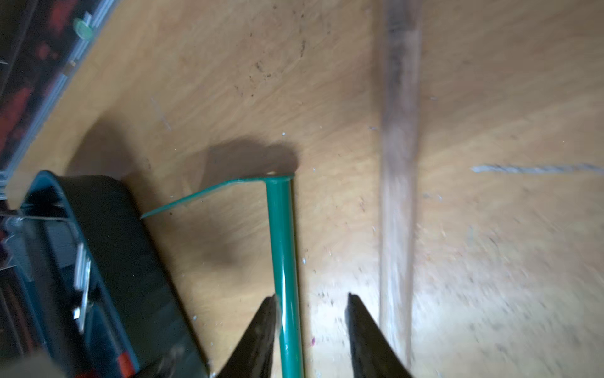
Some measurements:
The camera's distance to the point at (322,146) comes out to 0.18 m.
In camera coordinates, the point at (374,257) has a depth of 0.18 m.
The distance from the camera to the point at (97,89) is 0.31 m.
The range from the camera to the point at (333,261) is 0.19 m.
